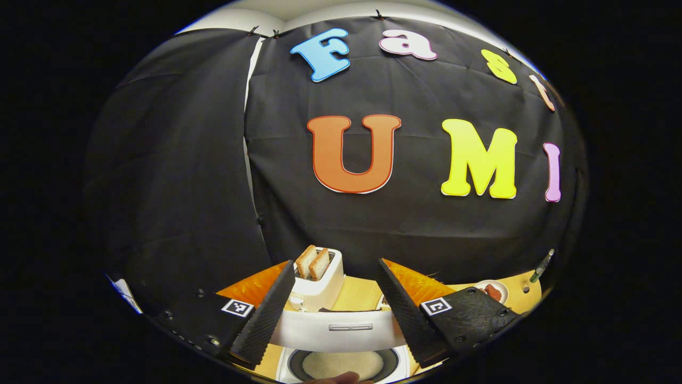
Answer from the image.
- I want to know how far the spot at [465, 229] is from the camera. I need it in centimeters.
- I'd estimate 47.4 cm.
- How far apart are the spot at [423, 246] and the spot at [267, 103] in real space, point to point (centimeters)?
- About 83.3 cm apart.
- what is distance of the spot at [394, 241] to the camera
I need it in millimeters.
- It's roughly 549 mm from the lens.
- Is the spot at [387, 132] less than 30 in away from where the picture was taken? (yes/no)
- yes
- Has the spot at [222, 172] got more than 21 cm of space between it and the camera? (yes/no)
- yes
